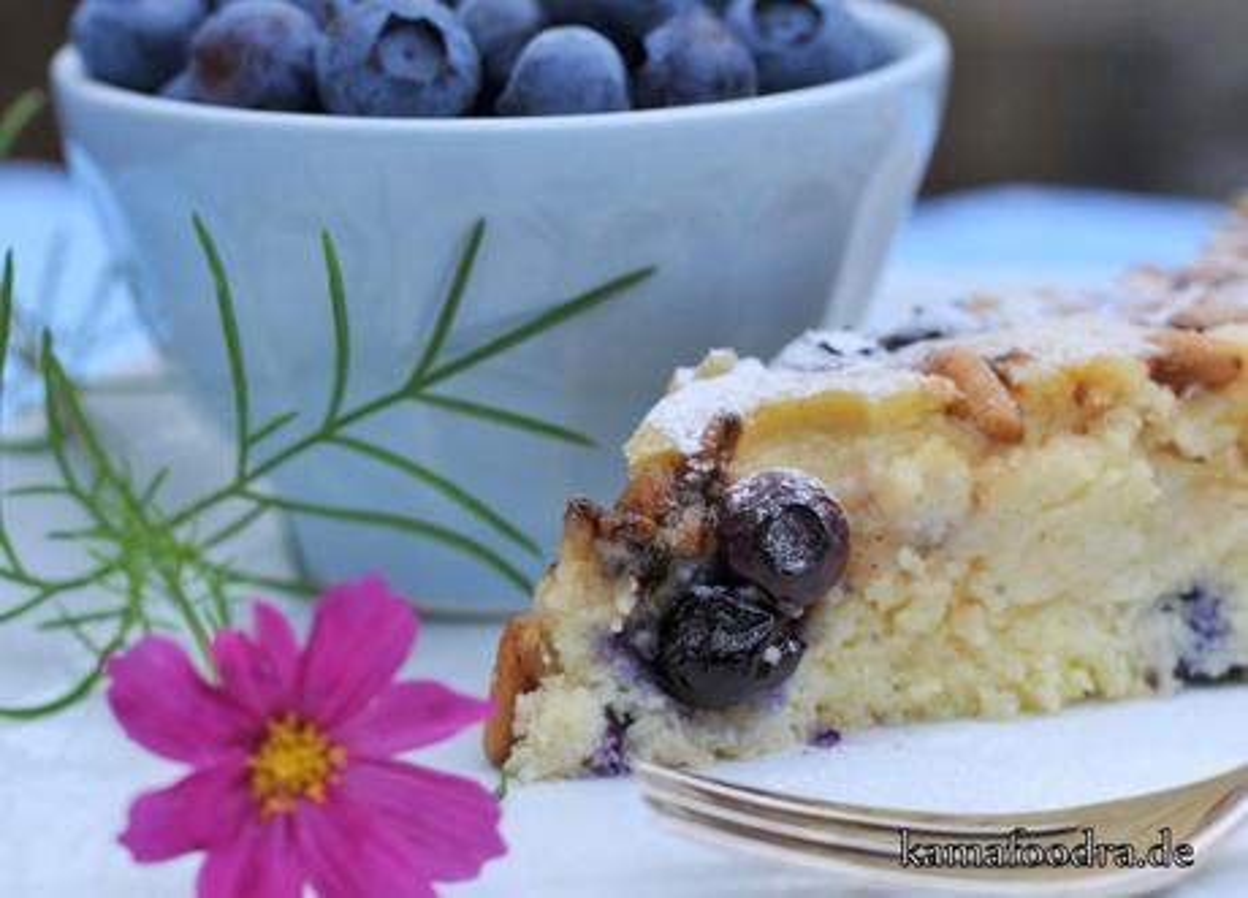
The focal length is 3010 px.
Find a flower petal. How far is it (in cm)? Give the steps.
Position in the image: (430, 815)
Endpoints: (348, 769), (500, 855)
Apparent size = √((500 - 348)² + (855 - 769)²) = 175 px
Physical size ≈ 1.6 cm
Distance from the camera = focal length × physical size / apparent size = 3010 × 1.6 / 175 = 27.5 cm
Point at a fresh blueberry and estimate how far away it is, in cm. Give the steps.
Position in the image: (725, 647)
Endpoints: (660, 660), (796, 636)
Apparent size = √((796 - 660)² + (660 - 636)²) = 138 px
Physical size ≈ 1.4 cm
Distance from the camera = focal length × physical size / apparent size = 3010 × 1.4 / 138 = 30.5 cm
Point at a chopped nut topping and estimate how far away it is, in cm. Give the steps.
Position in the image: (514, 682)
Endpoints: (495, 763), (530, 614)
Apparent size = √((530 - 495)² + (763 - 614)²) = 153 px
Physical size ≈ 1.6 cm
Distance from the camera = focal length × physical size / apparent size = 3010 × 1.6 / 153 = 31.5 cm
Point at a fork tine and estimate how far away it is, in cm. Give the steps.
Position in the image: (836, 812)
Endpoints: (641, 779), (1075, 828)
Apparent size = √((1075 - 641)² + (828 - 779)²) = 437 px
Physical size ≈ 4.1 cm
Distance from the camera = focal length × physical size / apparent size = 3010 × 4.1 / 437 = 28.2 cm
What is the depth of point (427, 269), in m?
0.34
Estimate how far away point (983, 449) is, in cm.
32.1
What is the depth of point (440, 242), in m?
0.33
